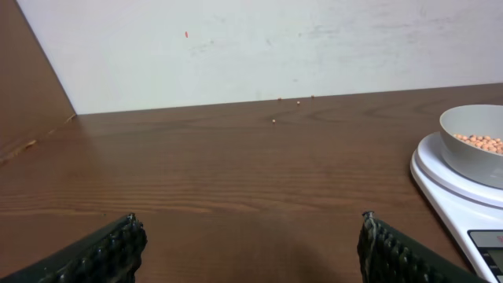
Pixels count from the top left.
tcp to the bowl near <468, 120> along the approach axis, how far
Give it in m.

approximately 0.228 m

Would the hand remain short of the scale near <467, 201> following a 0.31 m forward move along its axis? (yes/no)

no

Does aligning the hand with the scale near <467, 201> involve moving right? (yes/no)

yes

Which side would I find the bowl near <468, 120> on relative to my fingers, left or right?

right

